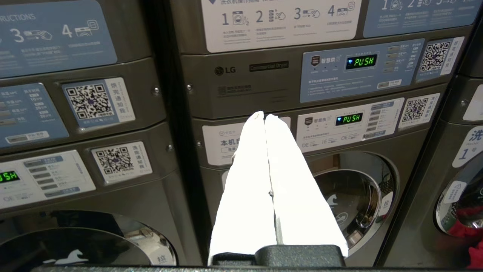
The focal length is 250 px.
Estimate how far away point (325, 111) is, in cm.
55.3
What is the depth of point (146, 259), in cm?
69.2
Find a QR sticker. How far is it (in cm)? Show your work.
Location: (88, 96)
Opposite edges: (87, 85), (92, 118)
Size in pixels = √((92 − 87)² + (118 − 85)²) = 33 px
Real size ≈ 6.1 cm
Distance = focal length × real size ÷ size in pixels = 250 × 6.1 ÷ 33 = 46.2 cm
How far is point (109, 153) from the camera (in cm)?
49.9
